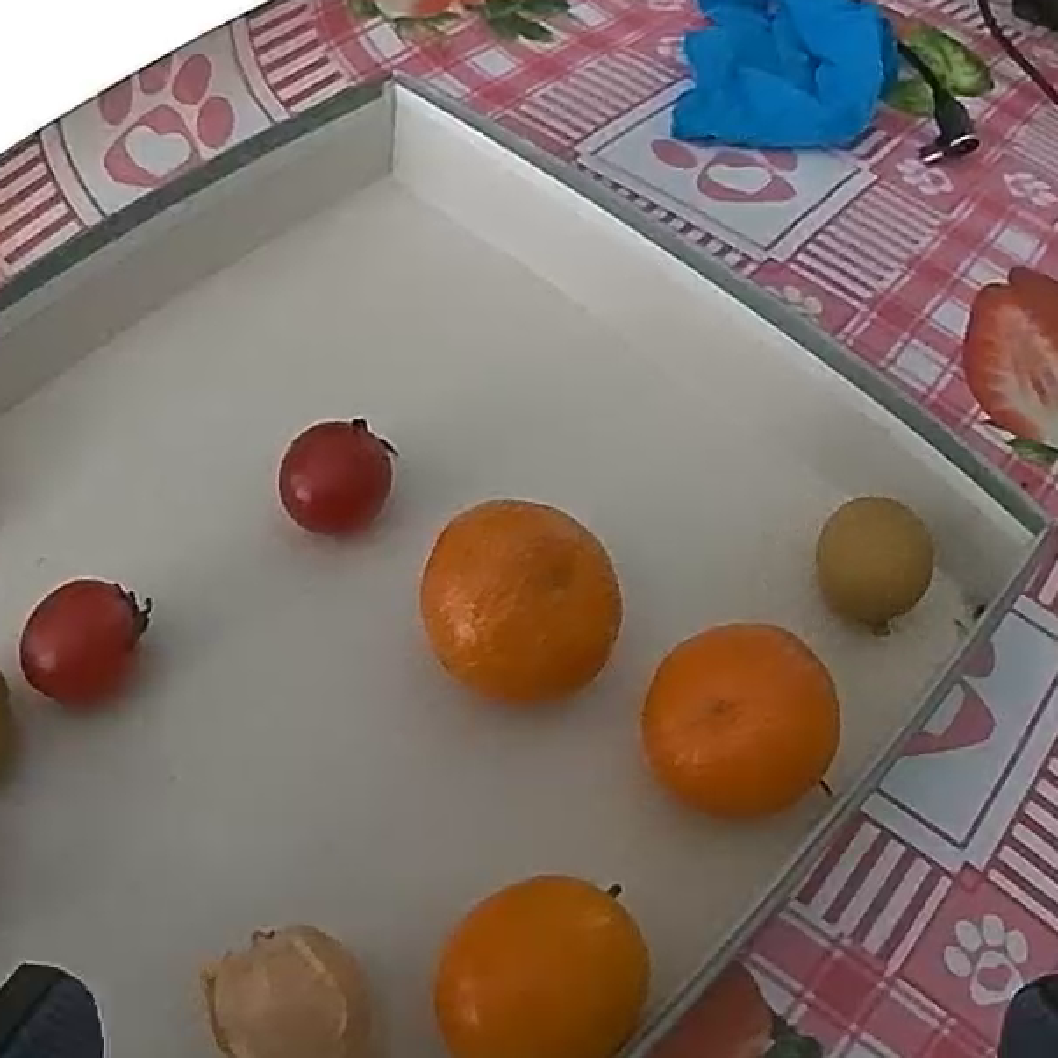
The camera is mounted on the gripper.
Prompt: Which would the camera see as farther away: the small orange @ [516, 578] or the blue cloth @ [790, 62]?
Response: blue cloth

